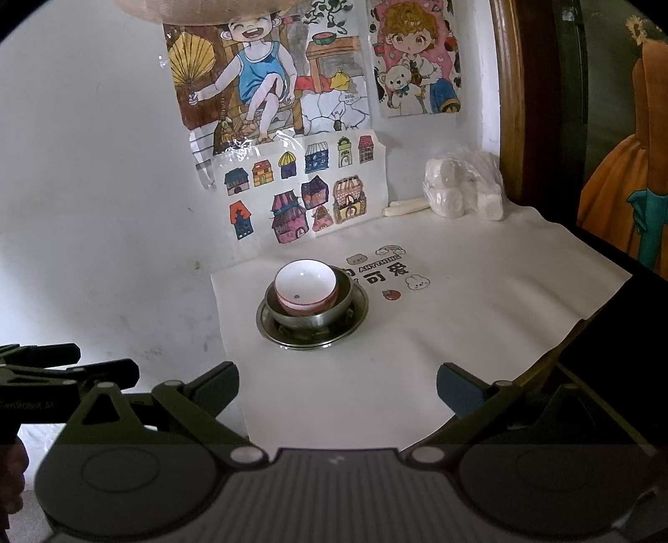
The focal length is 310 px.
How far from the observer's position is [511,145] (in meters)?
0.659

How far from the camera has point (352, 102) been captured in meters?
0.558

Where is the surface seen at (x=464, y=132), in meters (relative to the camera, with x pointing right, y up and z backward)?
(0.337, 0.419, -0.704)

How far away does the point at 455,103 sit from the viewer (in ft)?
2.127

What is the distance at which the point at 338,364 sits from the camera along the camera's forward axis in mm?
396

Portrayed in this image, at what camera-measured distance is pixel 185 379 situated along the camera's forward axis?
730 mm

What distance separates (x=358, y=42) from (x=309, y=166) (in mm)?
294

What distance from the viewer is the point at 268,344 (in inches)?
17.36

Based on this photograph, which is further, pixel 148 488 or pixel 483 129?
pixel 483 129

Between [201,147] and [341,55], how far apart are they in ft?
1.083

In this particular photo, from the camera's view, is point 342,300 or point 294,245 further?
point 294,245

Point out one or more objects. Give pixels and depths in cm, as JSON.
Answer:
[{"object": "steel bowl", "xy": [330, 315], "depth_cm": 40.0}, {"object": "cloth-covered table", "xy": [480, 301], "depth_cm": 45.3}, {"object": "pale stick", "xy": [406, 207], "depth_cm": 71.8}, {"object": "round steel plate", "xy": [354, 322], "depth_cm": 41.5}]

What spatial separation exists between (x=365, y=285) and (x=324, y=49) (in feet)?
1.547

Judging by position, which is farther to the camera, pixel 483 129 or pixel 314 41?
pixel 483 129

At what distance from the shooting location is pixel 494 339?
0.387 meters

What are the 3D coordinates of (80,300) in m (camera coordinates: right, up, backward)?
(-0.567, -0.026, -0.502)

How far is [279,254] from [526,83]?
735mm

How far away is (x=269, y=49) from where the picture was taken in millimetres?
431
